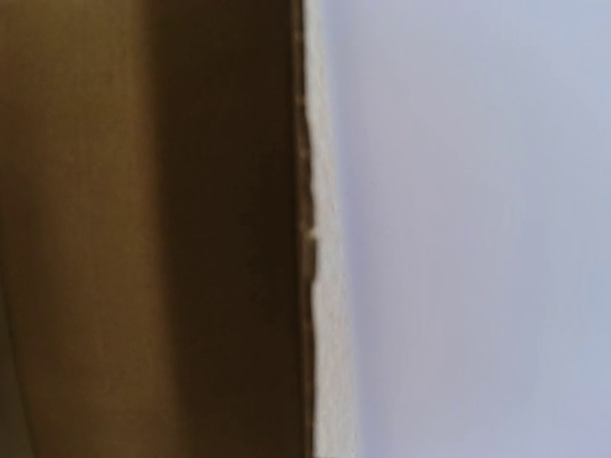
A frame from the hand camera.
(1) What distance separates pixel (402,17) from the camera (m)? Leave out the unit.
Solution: 0.515
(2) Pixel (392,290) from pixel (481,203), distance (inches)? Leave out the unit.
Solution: 5.8
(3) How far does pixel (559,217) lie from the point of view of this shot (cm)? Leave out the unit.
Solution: 48.9
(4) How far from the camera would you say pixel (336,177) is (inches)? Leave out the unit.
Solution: 21.7
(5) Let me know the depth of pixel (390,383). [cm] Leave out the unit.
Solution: 60.2
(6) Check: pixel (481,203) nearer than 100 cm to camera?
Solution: Yes
